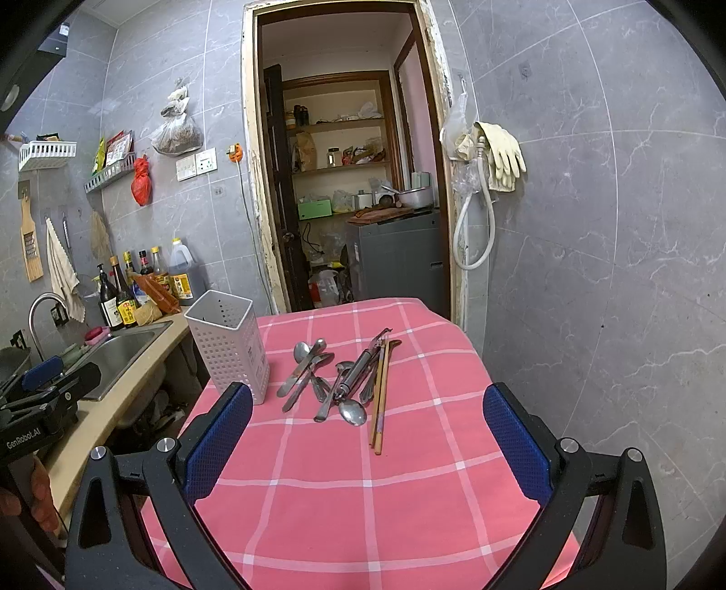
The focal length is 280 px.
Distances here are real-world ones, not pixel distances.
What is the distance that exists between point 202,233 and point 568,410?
135.6 centimetres

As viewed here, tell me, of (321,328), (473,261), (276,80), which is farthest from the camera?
(276,80)

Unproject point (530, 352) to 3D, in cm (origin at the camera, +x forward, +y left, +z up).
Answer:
(82.0, -56.0, -15.8)

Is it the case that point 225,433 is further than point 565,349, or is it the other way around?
point 565,349

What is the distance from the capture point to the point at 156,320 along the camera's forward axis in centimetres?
78.5

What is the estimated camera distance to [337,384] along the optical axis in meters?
0.413

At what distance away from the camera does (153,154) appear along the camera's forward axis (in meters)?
0.731

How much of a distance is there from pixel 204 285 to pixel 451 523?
1.060 metres

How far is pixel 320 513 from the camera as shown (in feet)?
0.719

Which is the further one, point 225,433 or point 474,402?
point 474,402

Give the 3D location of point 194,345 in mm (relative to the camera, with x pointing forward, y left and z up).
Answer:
(956, 679, -156)

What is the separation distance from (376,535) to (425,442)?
0.131 m

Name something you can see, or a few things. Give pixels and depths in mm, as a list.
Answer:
- white holder [229,347]: 360 mm
- utensils [338,379]: 426 mm

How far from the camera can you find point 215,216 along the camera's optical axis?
87.5 centimetres

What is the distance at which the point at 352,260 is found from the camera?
1656 mm

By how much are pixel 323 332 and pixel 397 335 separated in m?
0.159

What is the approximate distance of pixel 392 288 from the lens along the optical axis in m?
1.463

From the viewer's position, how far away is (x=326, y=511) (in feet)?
0.730
